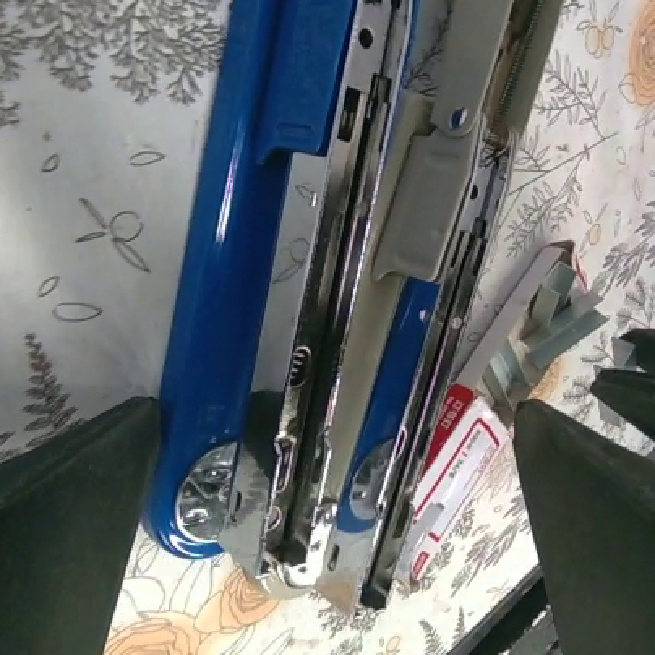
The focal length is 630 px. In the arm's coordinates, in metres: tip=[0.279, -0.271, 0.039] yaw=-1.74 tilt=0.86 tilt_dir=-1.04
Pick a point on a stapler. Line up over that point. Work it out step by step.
Stapler: at (231, 224)
Where the gripper would land: (331, 408)
Gap right in the picture ≈ -0.012 m
Gap up in the picture ≈ 0.043 m
Picture right, in the arm's axes = (cos(yaw), sin(yaw)) = (cos(-1.74), sin(-1.74)) = (-0.168, -0.986)
Picture up, in the arm's axes = (-sin(yaw), cos(yaw)) = (0.986, -0.168)
Move = gap right · picture right + gap up · picture up = -0.012 · (-0.168, -0.986) + 0.043 · (0.986, -0.168) = (0.044, 0.005) m
Target = tip + move = (0.279, -0.271) + (0.044, 0.005) = (0.323, -0.266) m
Length of the move = √(0.044² + 0.005²) = 0.044 m
Lined up already (within 0.02 m)? 0.044 ≥ 0.02, so no
